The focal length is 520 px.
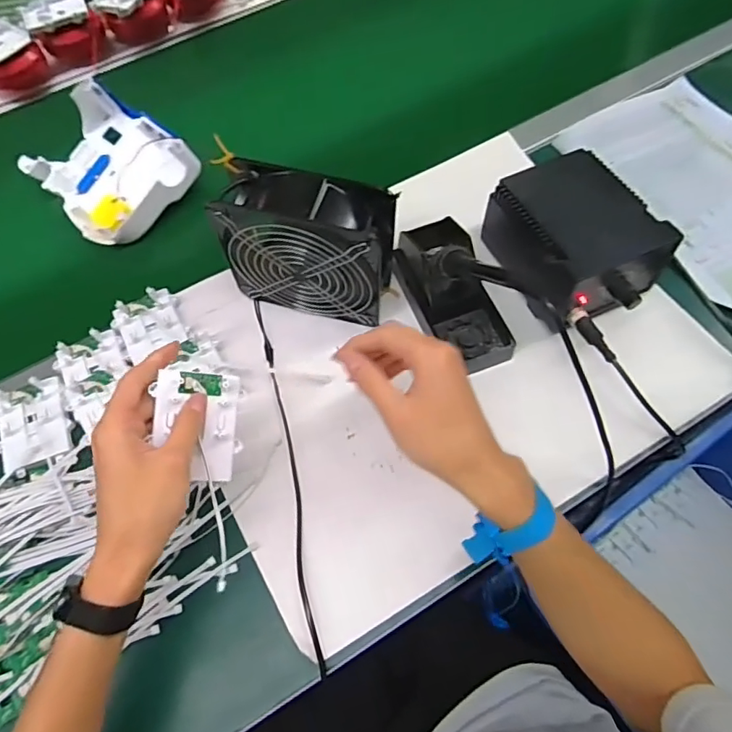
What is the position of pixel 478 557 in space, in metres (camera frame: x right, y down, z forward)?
(0.081, 0.138, 0.378)

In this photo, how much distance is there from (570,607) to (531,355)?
0.22 meters

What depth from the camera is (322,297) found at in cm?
49.7

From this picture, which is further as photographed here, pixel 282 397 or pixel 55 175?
pixel 55 175

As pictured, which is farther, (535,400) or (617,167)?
(617,167)

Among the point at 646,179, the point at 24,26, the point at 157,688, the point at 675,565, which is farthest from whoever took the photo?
the point at 675,565

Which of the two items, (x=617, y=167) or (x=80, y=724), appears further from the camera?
(x=617, y=167)

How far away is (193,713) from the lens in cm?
39.5

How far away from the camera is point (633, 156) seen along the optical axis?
0.60 meters

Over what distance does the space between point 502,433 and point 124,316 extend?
0.40m

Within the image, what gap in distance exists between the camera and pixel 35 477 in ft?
1.53

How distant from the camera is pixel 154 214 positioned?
577 mm

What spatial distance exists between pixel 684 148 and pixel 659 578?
576 mm

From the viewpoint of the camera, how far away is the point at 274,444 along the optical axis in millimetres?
483

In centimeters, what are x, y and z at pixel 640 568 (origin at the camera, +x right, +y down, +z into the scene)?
(39.5, 29.2, 75.9)

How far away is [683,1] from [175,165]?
137.7 centimetres

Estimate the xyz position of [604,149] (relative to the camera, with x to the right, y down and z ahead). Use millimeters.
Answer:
(273, -248, 604)

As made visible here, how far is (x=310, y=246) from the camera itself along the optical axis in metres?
0.44

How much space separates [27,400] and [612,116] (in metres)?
0.71

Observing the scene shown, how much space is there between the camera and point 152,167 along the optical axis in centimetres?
57.8

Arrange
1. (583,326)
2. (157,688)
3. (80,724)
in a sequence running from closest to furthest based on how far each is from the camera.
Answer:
(80,724) < (157,688) < (583,326)

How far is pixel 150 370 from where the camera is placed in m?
0.38

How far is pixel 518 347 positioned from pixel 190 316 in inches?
13.08
